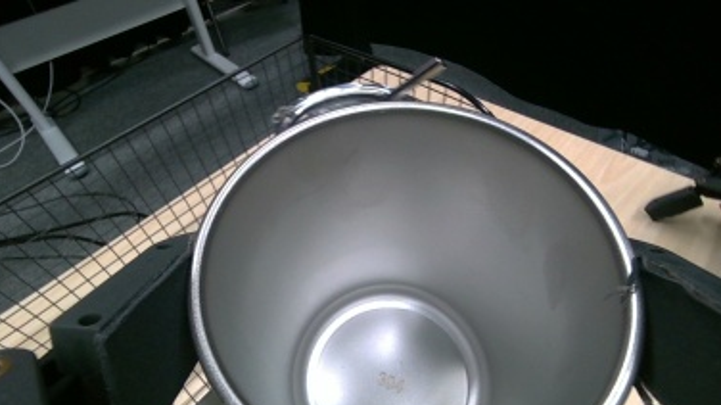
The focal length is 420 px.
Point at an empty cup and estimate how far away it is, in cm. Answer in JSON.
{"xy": [411, 238], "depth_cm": 12.0}
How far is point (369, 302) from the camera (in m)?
0.127
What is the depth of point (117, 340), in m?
0.061
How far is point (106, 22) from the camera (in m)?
1.640
